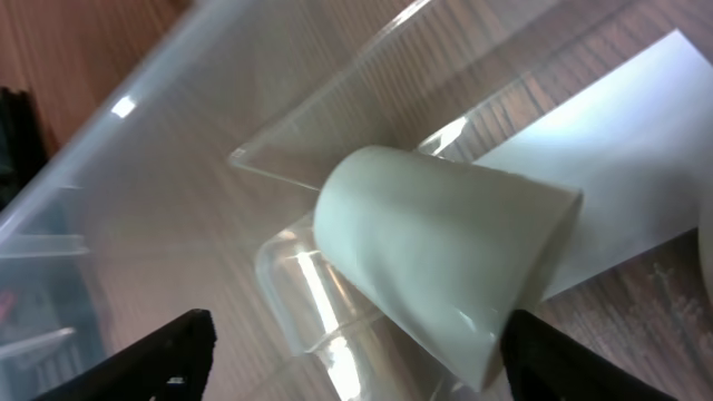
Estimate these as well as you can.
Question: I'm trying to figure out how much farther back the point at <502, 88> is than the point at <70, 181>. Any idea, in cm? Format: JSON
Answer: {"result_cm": 8.2}

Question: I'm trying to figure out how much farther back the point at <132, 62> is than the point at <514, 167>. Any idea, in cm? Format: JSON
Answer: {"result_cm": 11.5}

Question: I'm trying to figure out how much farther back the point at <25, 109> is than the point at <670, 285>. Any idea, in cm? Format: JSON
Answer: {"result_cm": 19.1}

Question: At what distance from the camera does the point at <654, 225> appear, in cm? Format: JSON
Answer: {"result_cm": 15.3}

